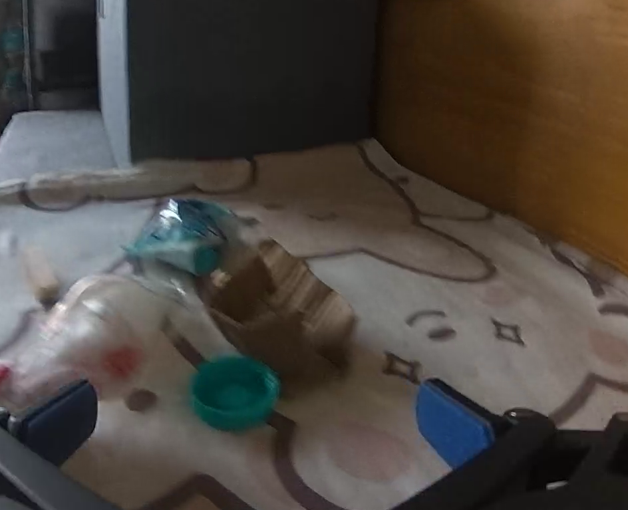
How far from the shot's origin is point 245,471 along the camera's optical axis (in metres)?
0.234

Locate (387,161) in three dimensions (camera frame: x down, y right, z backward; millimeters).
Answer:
(-130, 104, -683)

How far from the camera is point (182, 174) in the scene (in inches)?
23.20

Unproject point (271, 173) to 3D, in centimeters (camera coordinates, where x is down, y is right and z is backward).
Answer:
(-10.5, -5.4, -62.8)

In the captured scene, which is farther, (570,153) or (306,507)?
(570,153)

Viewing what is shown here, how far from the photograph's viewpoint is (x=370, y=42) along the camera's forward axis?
65.3 cm

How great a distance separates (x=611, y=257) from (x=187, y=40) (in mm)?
521

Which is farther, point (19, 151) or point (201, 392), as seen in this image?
point (19, 151)

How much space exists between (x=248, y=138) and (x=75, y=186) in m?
0.230

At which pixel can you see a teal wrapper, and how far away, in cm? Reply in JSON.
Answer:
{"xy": [183, 233], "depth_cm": 37.7}

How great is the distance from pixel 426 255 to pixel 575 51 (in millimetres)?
254

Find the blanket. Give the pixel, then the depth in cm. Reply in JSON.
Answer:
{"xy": [482, 225], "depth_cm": 51.4}

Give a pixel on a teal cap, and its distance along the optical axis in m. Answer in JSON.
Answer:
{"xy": [233, 391], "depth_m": 0.281}

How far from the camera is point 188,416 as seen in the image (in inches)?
10.37

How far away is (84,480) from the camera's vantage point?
21.0 cm

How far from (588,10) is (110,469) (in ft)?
1.722

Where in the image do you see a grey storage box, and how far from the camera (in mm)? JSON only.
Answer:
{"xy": [243, 45], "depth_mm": 575}

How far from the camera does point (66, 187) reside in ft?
1.731

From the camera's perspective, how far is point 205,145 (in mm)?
609

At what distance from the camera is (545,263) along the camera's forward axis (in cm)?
44.0

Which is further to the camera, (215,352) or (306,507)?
(215,352)
